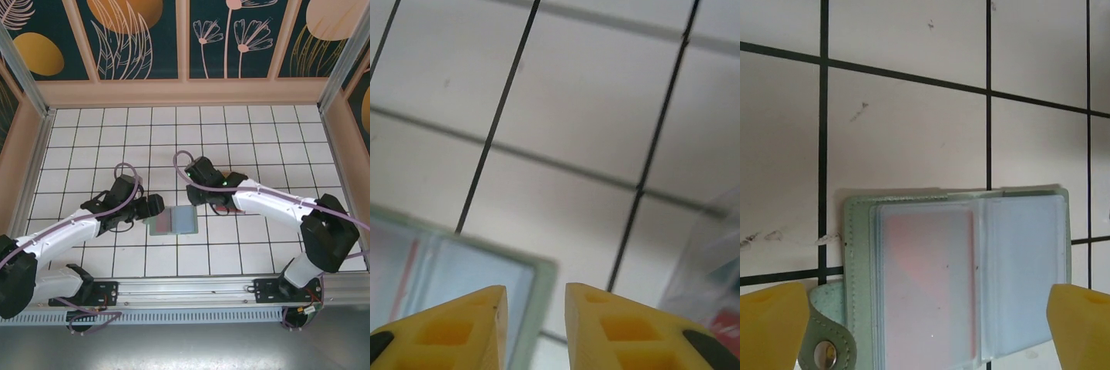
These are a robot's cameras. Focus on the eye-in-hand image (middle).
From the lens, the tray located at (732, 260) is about 13.8 cm away.
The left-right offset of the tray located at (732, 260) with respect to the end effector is 9.0 cm right.
